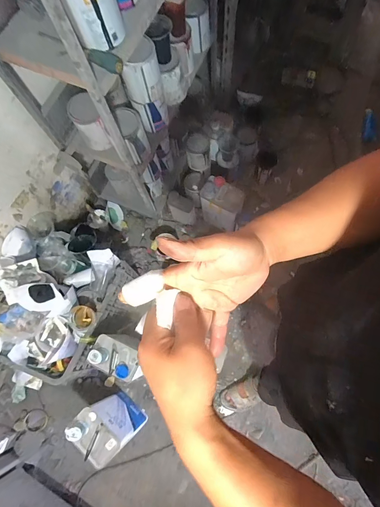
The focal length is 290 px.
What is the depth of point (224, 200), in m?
1.233
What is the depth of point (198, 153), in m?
1.276
